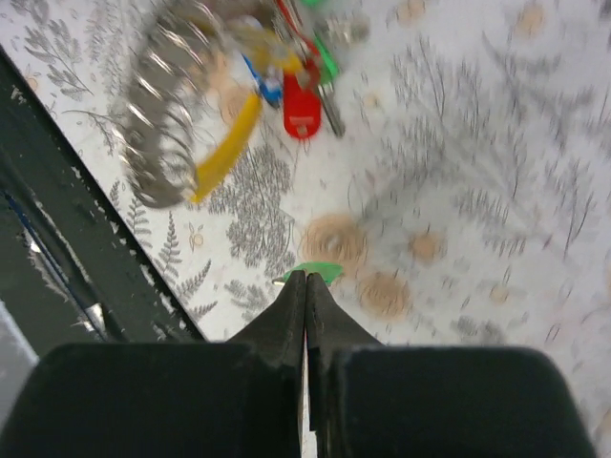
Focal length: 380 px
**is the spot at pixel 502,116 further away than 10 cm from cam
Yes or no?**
Yes

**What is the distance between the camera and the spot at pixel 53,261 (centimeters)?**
27.6

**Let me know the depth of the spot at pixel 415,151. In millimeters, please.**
213

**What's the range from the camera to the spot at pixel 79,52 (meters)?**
0.260

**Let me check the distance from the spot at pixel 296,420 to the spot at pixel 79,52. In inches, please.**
11.8

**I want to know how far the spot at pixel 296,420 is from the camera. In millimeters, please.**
63

